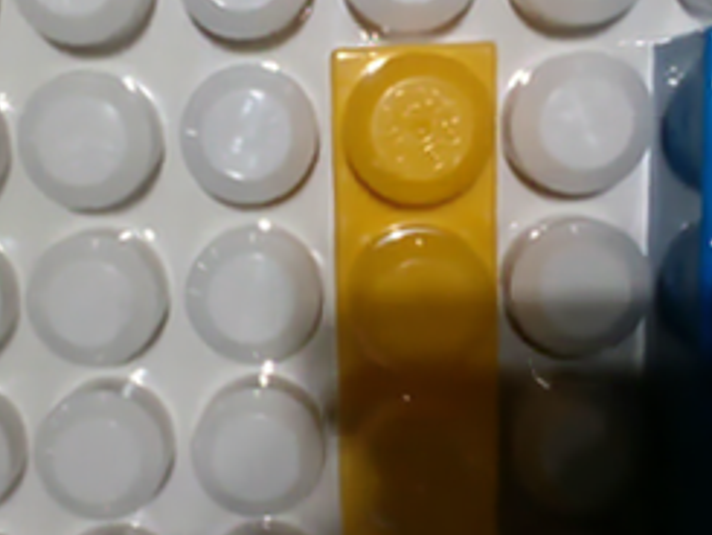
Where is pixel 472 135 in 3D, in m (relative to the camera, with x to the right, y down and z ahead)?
(0.020, -0.023, 0.236)

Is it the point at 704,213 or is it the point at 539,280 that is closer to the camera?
the point at 704,213

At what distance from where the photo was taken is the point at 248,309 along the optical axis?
259 mm

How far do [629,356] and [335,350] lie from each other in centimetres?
5.9

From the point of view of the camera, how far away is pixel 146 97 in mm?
265

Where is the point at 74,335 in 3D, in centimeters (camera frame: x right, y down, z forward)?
(-5.6, 1.4, 25.8)

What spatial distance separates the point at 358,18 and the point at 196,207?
0.050 metres

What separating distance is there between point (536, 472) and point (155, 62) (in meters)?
0.112

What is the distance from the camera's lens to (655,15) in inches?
10.53

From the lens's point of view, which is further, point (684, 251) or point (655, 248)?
point (655, 248)

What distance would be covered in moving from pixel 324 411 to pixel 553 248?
57 millimetres

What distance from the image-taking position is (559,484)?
0.261 meters

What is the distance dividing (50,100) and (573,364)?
0.117m

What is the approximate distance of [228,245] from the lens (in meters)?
0.261

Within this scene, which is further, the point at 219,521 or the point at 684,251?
the point at 219,521

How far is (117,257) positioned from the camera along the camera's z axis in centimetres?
26.0

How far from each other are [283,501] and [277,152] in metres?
0.070

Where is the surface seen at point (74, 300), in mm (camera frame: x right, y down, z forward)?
(-56, 7, 258)

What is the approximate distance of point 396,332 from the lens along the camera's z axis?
0.251 metres

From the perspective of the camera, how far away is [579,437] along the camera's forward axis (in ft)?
0.854

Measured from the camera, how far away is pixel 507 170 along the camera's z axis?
0.271 m
